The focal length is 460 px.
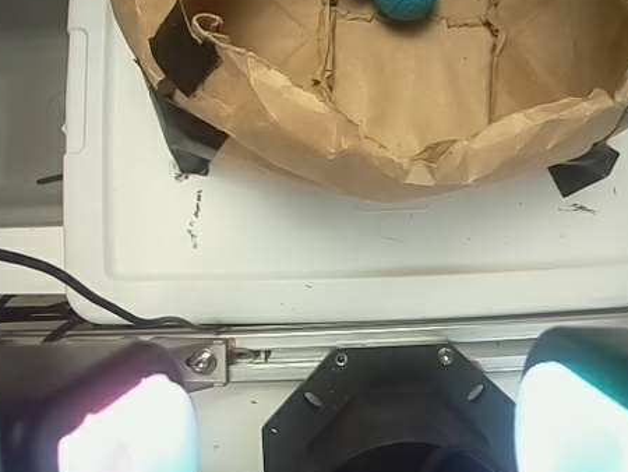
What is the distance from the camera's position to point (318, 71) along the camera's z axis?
28.2 cm

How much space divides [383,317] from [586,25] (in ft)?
0.73

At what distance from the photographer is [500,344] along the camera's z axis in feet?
0.92

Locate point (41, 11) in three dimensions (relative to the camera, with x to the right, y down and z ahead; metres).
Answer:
(-0.216, -0.175, 0.347)

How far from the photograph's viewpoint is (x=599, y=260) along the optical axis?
0.908 feet

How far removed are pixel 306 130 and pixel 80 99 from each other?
0.21m

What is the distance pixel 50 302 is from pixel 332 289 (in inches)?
7.33

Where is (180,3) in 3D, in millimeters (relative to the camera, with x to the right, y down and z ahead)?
(-52, -90, 174)

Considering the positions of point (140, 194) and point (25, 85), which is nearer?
point (140, 194)

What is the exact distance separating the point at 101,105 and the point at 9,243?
114 mm

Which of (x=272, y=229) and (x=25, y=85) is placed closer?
(x=272, y=229)

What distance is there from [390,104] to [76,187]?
0.21 metres

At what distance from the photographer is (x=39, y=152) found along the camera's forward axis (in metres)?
0.38

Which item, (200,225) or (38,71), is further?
(38,71)

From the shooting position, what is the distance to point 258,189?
0.952 ft

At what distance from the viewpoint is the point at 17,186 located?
1.258ft

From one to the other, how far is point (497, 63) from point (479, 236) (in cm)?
11.0

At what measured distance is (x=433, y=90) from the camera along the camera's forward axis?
28.3 centimetres

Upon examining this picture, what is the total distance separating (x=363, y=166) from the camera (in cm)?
16.6

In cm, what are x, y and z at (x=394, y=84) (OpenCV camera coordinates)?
(5.0, -9.6, 28.4)

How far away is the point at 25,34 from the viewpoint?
0.37m
